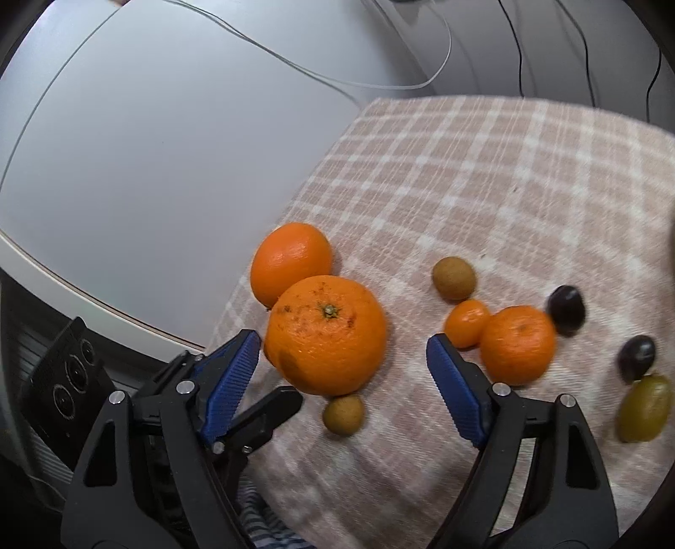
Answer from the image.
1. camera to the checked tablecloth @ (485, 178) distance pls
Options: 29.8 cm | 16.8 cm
16.8 cm
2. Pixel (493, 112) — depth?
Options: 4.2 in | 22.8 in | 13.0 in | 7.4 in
7.4 in
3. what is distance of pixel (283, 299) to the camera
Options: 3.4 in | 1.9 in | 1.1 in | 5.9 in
5.9 in
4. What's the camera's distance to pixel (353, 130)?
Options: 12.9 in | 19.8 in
12.9 in
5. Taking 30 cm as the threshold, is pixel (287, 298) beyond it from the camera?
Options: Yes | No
No
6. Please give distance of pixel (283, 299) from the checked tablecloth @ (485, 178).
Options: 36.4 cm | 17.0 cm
17.0 cm
